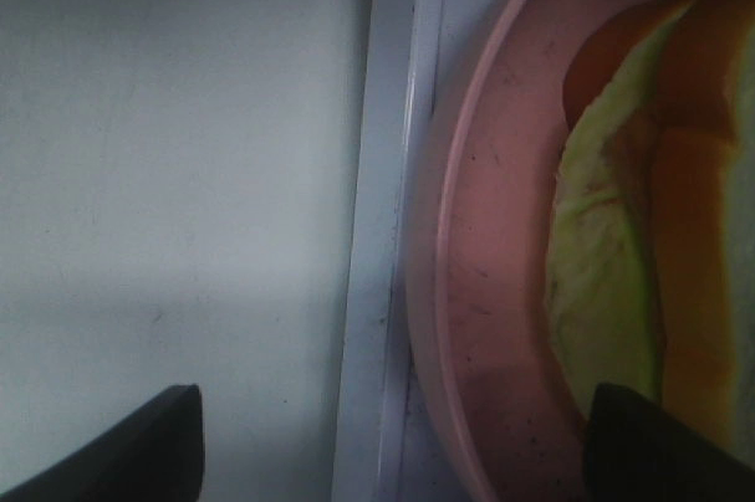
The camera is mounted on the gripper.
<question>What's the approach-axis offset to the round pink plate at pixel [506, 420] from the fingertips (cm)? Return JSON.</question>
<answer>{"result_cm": 4.9}</answer>
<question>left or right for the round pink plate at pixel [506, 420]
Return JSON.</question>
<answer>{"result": "right"}</answer>
